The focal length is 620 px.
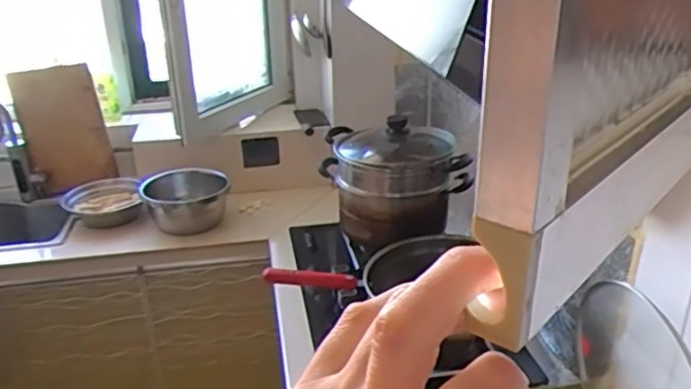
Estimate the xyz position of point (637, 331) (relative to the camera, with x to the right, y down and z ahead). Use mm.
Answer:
(474, 223, 1007)

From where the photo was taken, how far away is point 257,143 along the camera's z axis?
2017 millimetres

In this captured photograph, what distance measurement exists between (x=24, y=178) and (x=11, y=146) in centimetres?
11.2

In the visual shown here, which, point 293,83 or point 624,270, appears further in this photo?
point 293,83

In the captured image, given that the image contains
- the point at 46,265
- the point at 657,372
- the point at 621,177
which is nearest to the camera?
the point at 621,177

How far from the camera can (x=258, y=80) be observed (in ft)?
7.051

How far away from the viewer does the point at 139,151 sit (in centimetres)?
204.4

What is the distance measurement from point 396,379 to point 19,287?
1.817 meters

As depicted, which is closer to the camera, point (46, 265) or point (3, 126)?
point (46, 265)

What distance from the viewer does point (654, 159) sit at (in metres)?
0.231

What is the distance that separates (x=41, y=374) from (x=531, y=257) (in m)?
2.029

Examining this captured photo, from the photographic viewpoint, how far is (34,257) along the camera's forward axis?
5.668ft

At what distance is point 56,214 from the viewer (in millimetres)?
2011

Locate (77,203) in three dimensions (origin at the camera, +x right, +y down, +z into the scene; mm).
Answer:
(-794, 25, 1839)

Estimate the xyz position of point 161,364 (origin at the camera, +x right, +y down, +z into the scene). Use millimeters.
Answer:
(-576, 531, 1942)

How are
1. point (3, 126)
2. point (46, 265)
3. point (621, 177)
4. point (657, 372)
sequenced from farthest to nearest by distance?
point (3, 126)
point (46, 265)
point (657, 372)
point (621, 177)

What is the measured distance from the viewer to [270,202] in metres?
1.995

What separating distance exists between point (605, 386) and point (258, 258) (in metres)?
1.011

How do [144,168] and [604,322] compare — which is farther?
[144,168]

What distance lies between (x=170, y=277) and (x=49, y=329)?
392mm

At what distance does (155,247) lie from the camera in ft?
5.631

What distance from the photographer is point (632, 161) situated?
208 mm

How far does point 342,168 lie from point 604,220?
4.369ft
